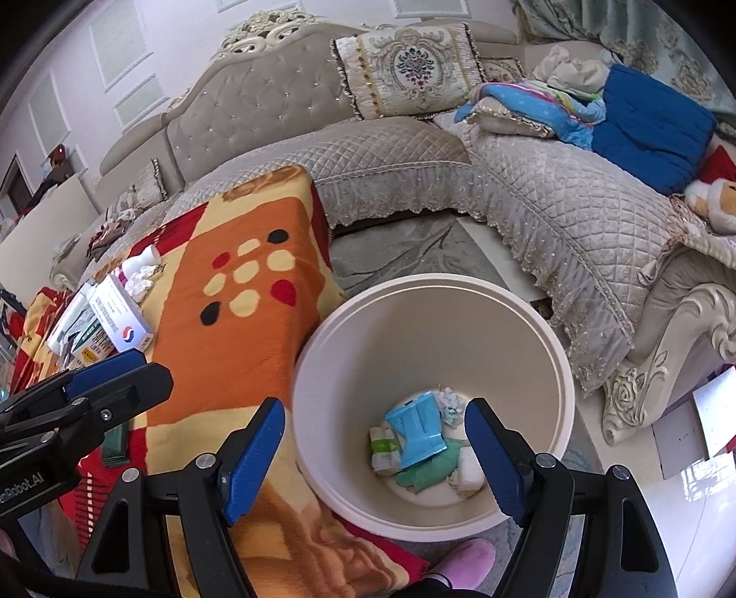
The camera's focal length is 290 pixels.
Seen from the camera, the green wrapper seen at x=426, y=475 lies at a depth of 353 millimeters.
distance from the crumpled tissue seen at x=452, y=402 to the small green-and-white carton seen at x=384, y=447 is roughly 129 millimeters
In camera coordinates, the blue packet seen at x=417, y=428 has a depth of 391 millimeters.
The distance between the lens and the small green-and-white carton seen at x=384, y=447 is 391 millimeters.
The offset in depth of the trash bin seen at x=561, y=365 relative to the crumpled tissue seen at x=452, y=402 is -220 millimeters.
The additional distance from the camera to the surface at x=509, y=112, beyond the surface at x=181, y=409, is 494 millimeters.
